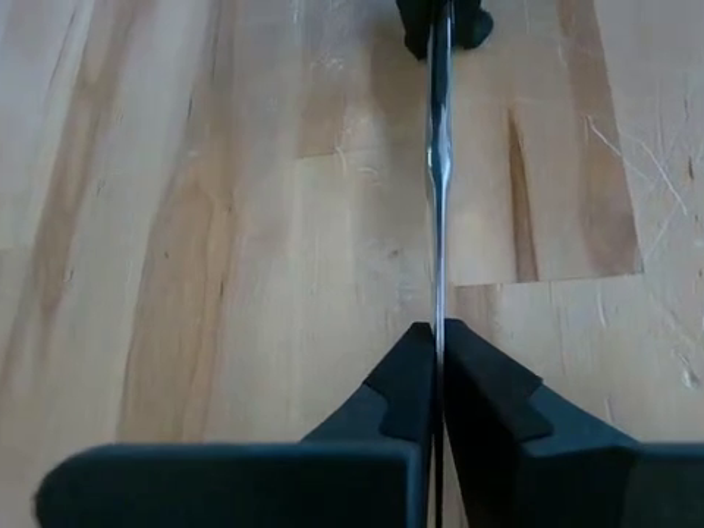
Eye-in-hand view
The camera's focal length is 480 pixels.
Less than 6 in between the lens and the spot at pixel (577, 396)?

yep

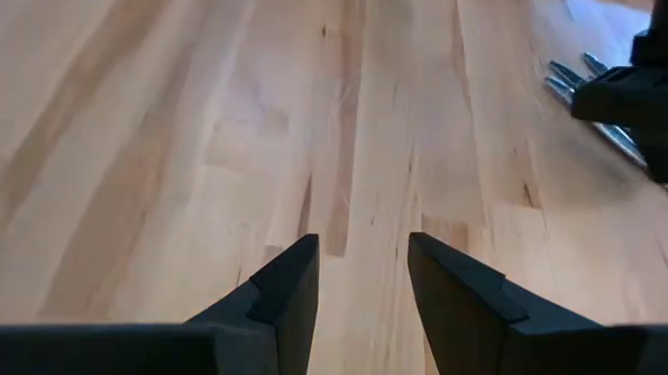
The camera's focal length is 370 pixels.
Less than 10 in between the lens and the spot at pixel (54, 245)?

yep

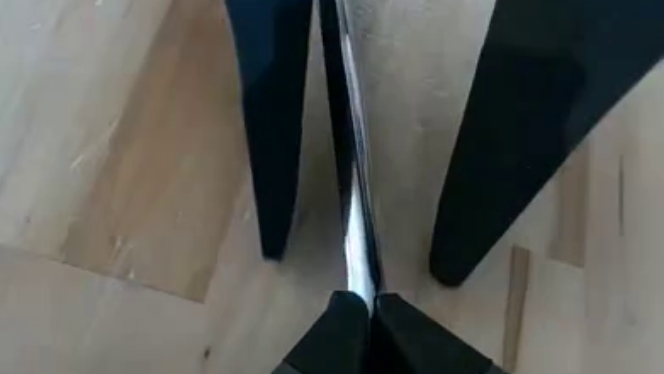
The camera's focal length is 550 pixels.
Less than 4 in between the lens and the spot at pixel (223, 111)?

nope

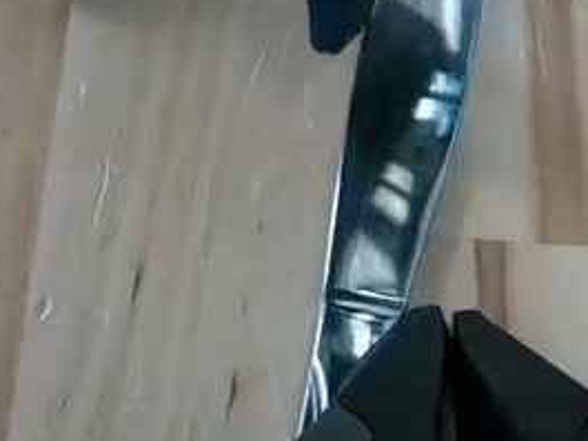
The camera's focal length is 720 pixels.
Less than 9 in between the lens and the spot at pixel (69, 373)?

yep

